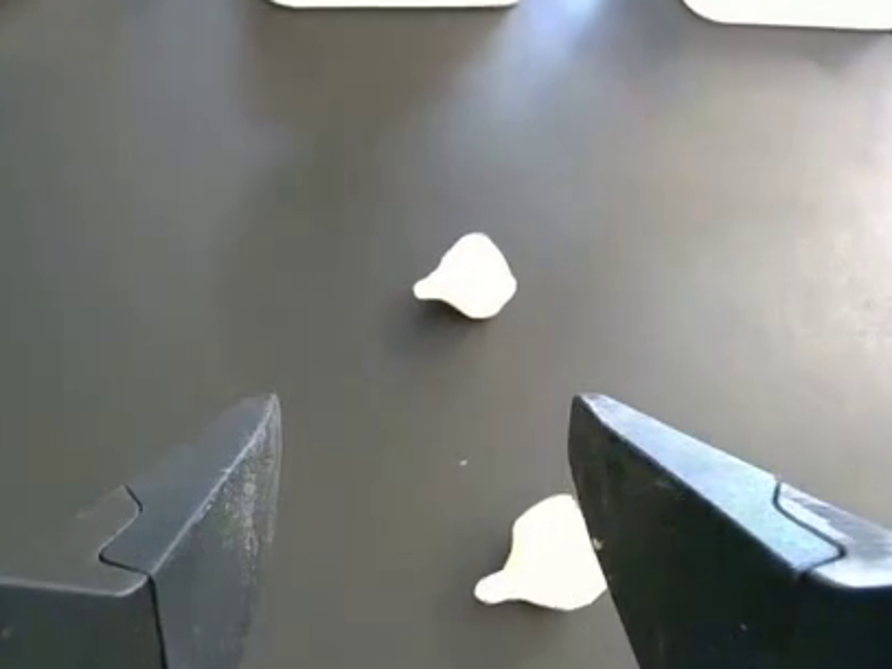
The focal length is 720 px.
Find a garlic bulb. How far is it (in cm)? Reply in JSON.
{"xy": [470, 281], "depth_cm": 29.9}
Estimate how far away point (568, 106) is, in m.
0.424
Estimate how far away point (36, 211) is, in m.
0.317
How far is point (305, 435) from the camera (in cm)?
26.8
